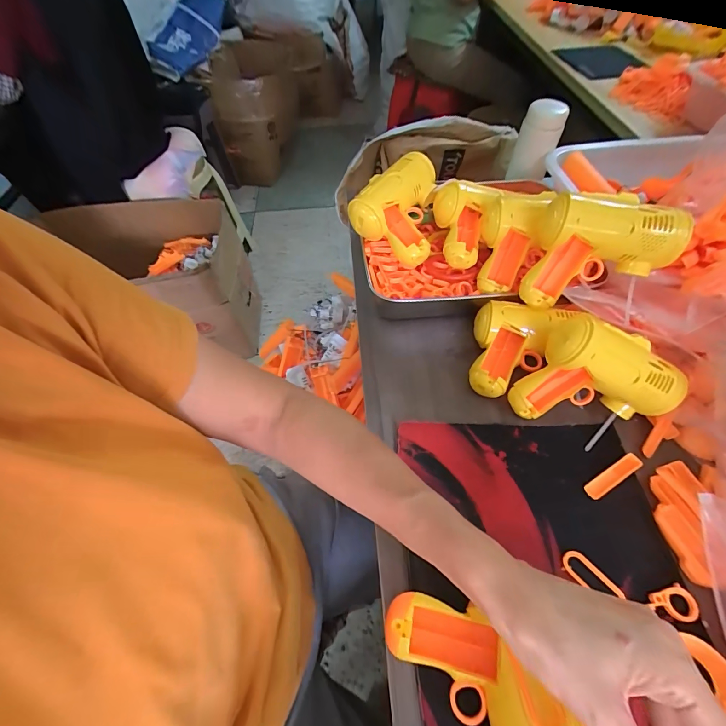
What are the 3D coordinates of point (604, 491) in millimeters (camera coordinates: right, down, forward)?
(230, 122, 342)

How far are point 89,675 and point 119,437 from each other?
3.96 inches

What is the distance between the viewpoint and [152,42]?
5.841 ft

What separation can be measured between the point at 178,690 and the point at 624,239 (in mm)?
495

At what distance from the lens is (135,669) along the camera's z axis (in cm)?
17.2

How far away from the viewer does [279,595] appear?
0.31m

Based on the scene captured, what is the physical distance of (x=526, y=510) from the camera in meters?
0.34

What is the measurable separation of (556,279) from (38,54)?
53.07 inches

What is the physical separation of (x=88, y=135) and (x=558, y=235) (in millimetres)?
1344

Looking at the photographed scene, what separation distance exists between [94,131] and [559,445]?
4.731 feet

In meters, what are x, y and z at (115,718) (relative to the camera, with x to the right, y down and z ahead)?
(-0.111, 0.159, 0.160)

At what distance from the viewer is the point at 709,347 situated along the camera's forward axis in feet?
1.14

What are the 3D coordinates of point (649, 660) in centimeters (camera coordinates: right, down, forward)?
(13.2, 13.8, 16.5)

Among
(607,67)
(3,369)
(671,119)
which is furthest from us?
(607,67)

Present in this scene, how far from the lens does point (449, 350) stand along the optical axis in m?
0.45

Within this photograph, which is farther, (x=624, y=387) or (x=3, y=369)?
(x=624, y=387)

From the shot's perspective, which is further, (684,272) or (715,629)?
(684,272)

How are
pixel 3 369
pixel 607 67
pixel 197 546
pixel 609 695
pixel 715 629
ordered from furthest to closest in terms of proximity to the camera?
pixel 607 67 → pixel 715 629 → pixel 197 546 → pixel 609 695 → pixel 3 369

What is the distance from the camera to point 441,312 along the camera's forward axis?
0.48 meters

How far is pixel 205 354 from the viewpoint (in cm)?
24.9

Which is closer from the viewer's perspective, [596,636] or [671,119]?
[596,636]

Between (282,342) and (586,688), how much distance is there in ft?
2.01

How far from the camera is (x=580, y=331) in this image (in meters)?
0.34
